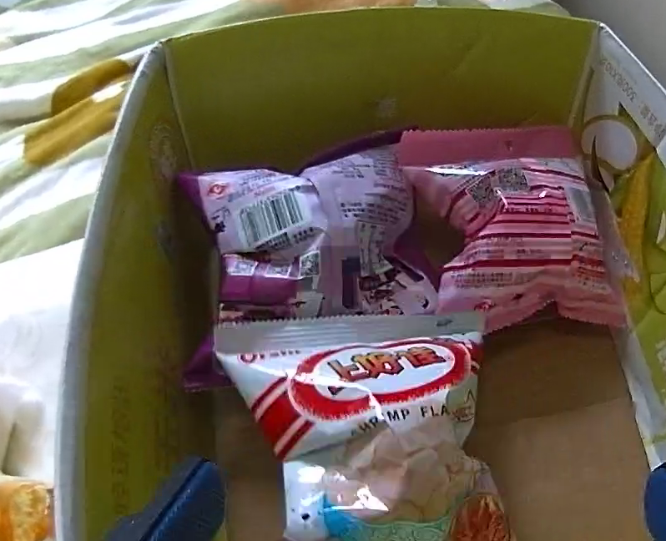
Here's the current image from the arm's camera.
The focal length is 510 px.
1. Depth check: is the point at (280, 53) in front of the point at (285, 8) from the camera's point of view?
yes
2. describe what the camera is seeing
An open green cardboard box holds a purple bag, a pink bag and a white and red shrimp flavored snack bag, with striped fabric behind it and blue gripper tips at the bottom edge.
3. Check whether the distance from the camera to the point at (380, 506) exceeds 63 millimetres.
yes
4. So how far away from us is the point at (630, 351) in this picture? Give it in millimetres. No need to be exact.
240 millimetres
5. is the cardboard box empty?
No, there are snack bags in it.
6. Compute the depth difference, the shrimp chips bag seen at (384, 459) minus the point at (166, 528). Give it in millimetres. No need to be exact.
71 millimetres
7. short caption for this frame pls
Snack bags in an open green box
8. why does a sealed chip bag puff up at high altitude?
The outside air pressure drops, so the gas trapped inside expands and pushes the bag outward.
